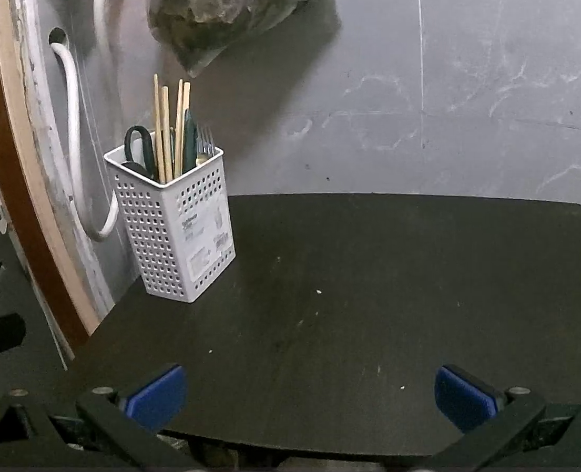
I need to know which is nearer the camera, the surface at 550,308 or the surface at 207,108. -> The surface at 550,308.
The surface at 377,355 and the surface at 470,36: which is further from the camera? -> The surface at 470,36.
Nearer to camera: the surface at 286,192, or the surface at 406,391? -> The surface at 406,391.
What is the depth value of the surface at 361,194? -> 25.6 inches.
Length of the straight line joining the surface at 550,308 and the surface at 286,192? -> 18.7 inches.
